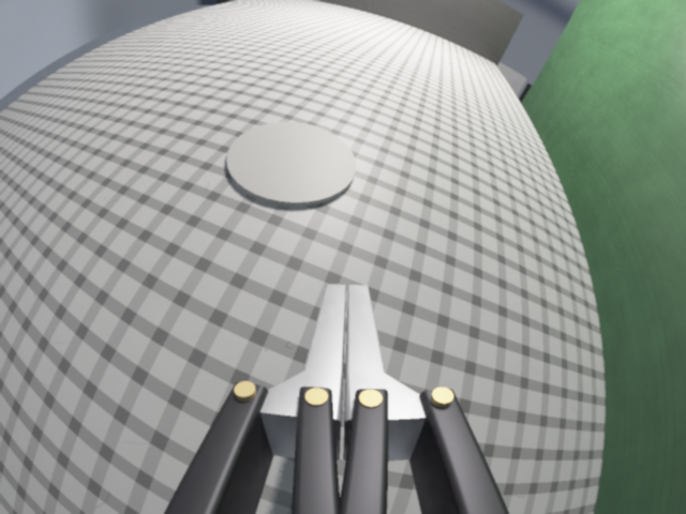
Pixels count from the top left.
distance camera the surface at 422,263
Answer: 18.7 cm.
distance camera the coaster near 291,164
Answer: 20.6 cm.
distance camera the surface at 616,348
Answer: 27.8 cm.
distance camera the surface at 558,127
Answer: 59.9 cm.
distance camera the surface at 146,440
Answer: 9.4 cm.
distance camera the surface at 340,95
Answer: 29.6 cm.
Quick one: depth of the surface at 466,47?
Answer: 78.6 cm.
